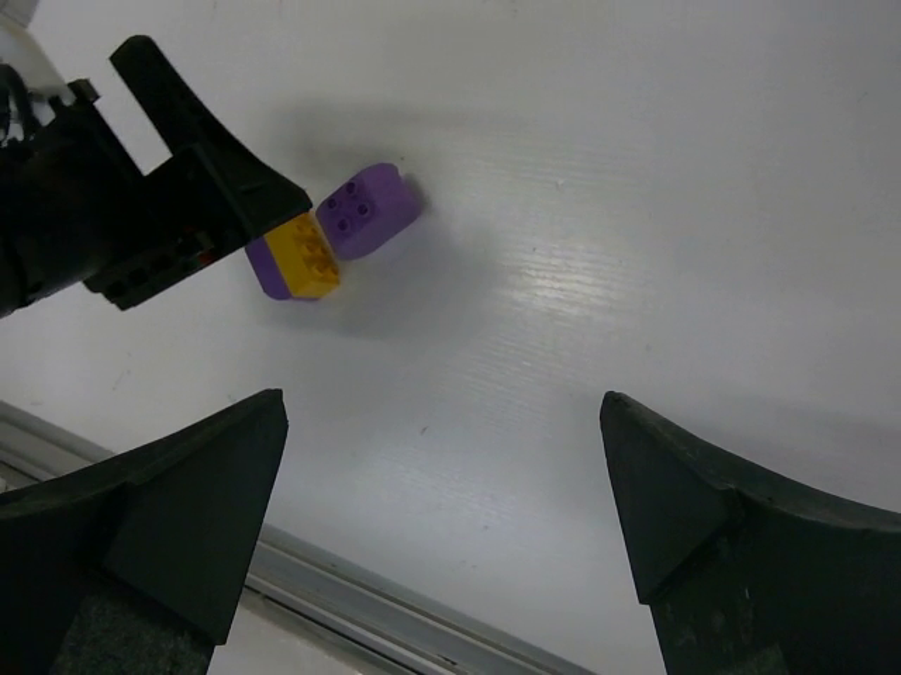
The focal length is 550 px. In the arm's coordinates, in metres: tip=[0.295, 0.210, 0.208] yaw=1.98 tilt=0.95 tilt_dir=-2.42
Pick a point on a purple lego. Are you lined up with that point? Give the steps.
Purple lego: at (373, 204)
Where the gripper would land, going straight down: (583, 371)
Error right in the image ≈ -0.116 m
Error up in the image ≈ 0.098 m
Image right, in the arm's axes = (cos(yaw), sin(yaw)) = (cos(1.98), sin(1.98)) = (-0.398, 0.917)
Image up, in the arm's axes = (-sin(yaw), cos(yaw)) = (-0.917, -0.398)
Move = error right × image right + error up × image up = -0.116 × (-0.398, 0.917) + 0.098 × (-0.917, -0.398) = (-0.044, -0.145) m
Goal = tip + move = (0.295, 0.210) + (-0.044, -0.145) = (0.251, 0.065) m
Distance to move = √((-0.044)² + (-0.145)²) = 0.152 m
Lined up (within 0.02 m)? 0.152 ≥ 0.02, so no
